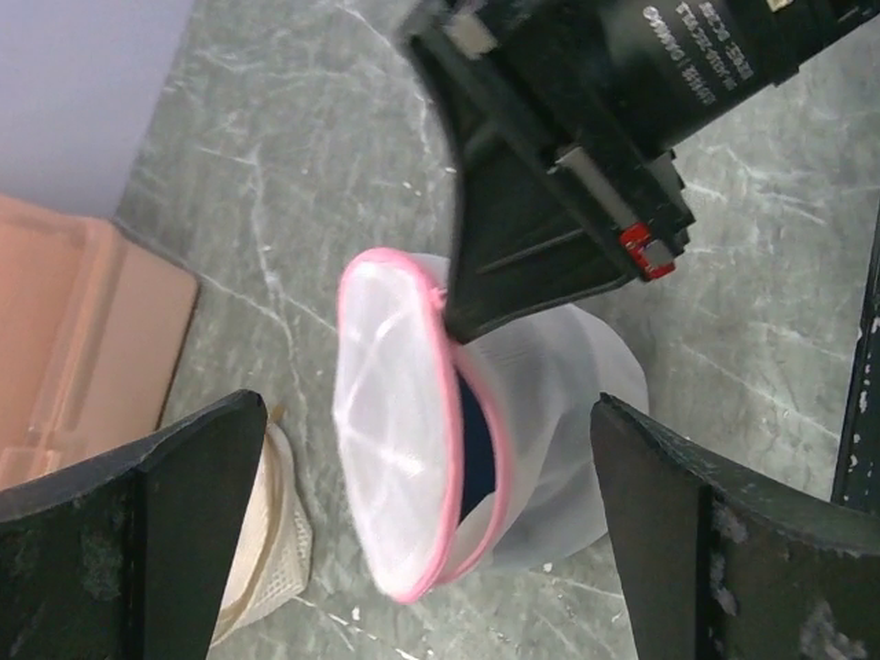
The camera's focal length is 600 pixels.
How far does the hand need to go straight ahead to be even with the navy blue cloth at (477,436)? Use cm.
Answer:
3.8 cm
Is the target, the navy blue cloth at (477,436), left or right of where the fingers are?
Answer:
right
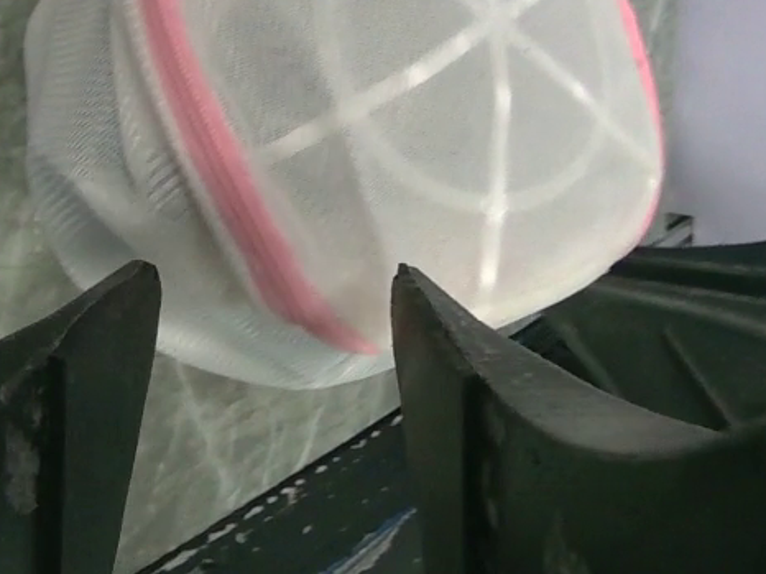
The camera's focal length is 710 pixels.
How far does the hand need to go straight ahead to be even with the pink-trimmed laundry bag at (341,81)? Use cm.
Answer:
3.3 cm
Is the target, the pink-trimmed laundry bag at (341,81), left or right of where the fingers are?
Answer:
right
